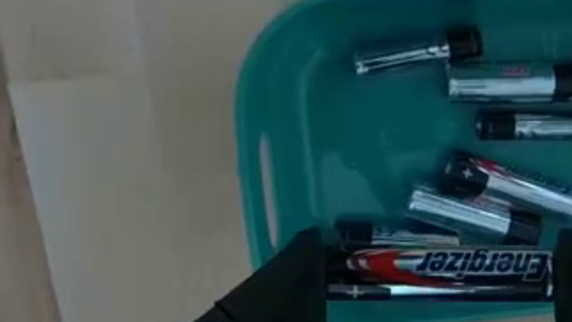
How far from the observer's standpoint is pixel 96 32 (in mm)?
202

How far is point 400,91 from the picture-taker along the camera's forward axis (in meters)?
0.197

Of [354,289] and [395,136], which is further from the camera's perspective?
[395,136]

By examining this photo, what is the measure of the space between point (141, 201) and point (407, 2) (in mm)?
119

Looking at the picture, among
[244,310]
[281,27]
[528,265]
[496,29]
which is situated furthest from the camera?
[496,29]

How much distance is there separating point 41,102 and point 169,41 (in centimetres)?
4.8

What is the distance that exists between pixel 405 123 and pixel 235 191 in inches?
2.55

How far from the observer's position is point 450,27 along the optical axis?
184mm

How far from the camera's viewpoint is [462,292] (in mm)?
98

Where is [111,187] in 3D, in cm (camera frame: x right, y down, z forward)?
(-6.0, 0.9, 21.3)

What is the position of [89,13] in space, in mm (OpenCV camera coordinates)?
(-63, -48, 201)

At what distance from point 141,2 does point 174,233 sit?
0.263 feet

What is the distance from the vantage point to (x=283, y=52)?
16.8 centimetres

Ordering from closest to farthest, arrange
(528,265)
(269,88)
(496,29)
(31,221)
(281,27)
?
1. (528,265)
2. (281,27)
3. (269,88)
4. (496,29)
5. (31,221)

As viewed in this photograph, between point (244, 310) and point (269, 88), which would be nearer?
point (244, 310)

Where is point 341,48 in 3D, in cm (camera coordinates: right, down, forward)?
(1.9, -3.8, 19.4)

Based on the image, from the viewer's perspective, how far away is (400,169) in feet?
0.664

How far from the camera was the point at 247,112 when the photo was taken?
0.468 feet

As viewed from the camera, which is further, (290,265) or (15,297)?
(15,297)

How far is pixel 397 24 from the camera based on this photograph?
179mm

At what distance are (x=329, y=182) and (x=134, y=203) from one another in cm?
6.9

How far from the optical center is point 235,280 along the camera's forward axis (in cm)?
21.8

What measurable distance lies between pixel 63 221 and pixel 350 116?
0.353 feet
